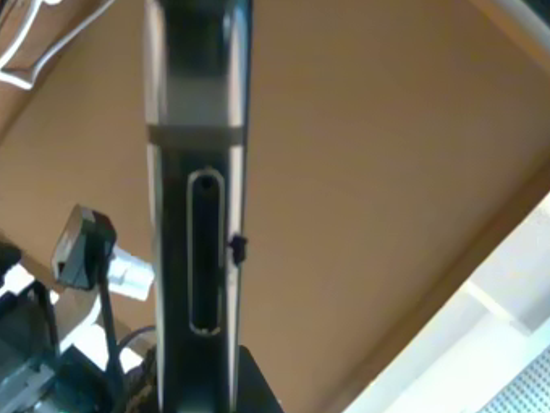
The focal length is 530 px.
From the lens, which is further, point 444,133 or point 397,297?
point 397,297

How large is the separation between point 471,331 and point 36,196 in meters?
2.74

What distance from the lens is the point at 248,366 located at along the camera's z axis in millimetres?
83

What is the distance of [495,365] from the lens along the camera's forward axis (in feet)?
9.21

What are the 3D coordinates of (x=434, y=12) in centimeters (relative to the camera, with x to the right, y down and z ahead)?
(25.1, -31.1, 86.2)

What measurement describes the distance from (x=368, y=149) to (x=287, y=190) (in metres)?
0.15

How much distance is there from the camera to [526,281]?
2534 mm

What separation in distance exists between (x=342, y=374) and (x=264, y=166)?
440 mm

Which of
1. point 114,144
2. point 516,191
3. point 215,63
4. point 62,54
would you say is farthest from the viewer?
point 516,191

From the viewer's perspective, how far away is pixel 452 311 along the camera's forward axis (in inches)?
118.66

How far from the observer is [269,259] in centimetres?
94.0

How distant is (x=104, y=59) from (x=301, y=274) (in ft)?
1.65

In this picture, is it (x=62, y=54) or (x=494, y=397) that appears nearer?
(x=62, y=54)

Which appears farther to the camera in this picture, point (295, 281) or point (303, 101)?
point (295, 281)

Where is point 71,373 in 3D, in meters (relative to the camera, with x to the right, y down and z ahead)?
(-0.121, 0.099, 0.303)

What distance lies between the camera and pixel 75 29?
29.11 inches

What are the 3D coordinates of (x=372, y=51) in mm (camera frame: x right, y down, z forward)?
(154, -251, 861)

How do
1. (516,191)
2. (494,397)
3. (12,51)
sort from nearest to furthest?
(12,51), (516,191), (494,397)

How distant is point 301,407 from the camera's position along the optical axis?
41.17 inches

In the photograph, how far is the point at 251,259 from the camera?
0.94 m

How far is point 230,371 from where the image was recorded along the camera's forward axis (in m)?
0.07

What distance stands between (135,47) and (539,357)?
2.37 m

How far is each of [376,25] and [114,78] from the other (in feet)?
1.41
